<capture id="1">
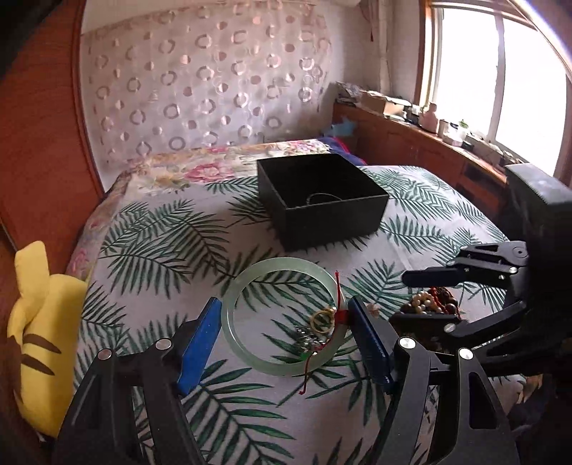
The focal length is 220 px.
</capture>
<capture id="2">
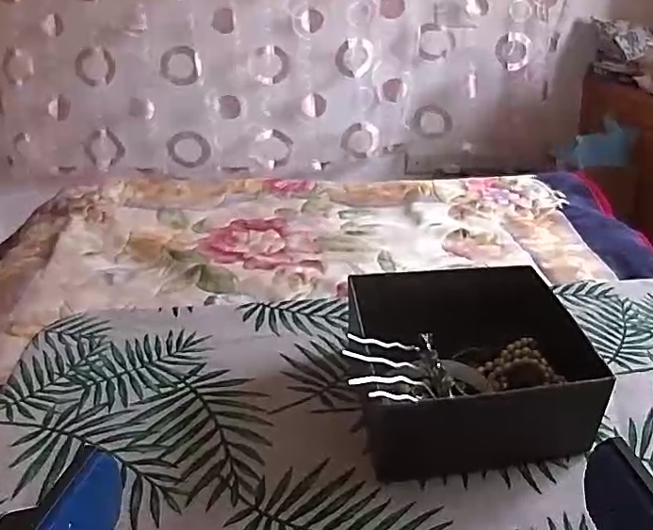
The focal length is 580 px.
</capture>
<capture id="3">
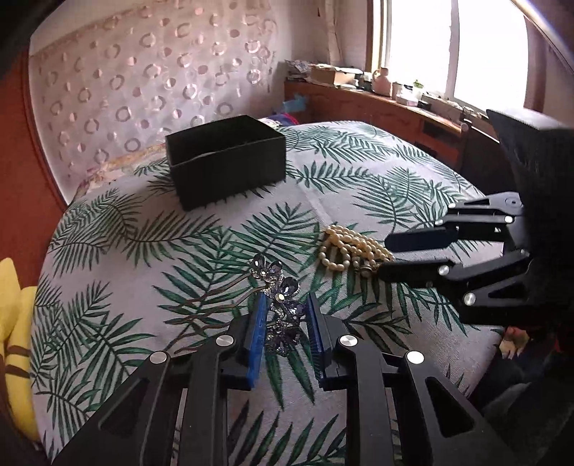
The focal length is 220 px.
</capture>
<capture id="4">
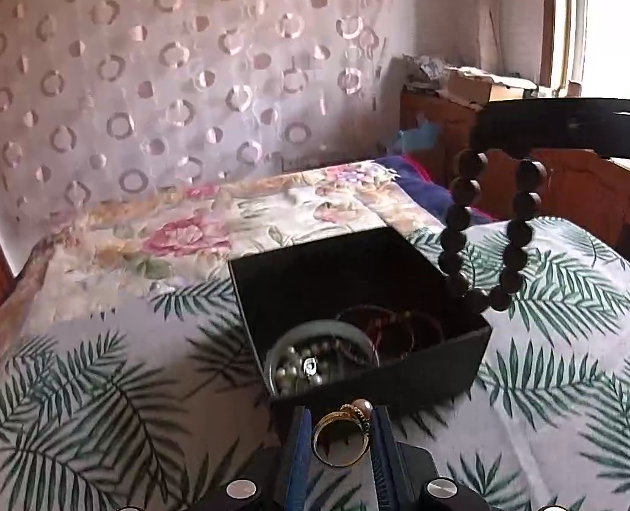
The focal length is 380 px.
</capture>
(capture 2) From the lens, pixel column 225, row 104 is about 207.8 centimeters away.
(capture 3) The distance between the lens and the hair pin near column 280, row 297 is 12.7 centimeters.
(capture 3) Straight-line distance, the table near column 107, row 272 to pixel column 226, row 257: 13.0 centimeters.
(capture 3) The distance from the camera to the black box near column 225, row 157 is 20.3 centimeters.
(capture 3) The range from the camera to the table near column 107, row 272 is 16.5 centimeters.
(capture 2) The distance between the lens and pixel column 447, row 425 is 27.2 centimeters.
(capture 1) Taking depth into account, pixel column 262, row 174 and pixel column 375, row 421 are 27.5 centimeters apart.
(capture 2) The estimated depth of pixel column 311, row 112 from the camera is 212.8 centimeters.
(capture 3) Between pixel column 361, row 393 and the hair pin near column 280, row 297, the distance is 8.0 centimeters.
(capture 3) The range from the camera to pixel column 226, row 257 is 18.0 centimeters.
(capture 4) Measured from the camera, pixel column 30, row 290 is 81.2 centimeters away.
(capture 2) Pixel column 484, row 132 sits 219.9 centimeters from the camera.
